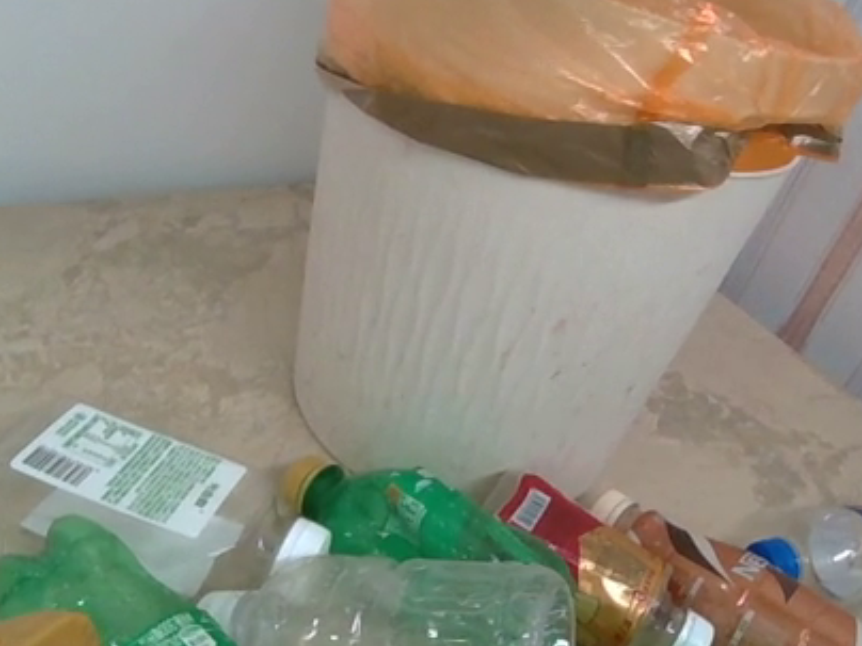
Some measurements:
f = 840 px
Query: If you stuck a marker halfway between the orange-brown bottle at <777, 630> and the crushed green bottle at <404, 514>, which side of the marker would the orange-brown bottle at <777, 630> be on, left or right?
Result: Right.
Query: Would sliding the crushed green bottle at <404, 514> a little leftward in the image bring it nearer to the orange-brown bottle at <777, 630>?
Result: No.
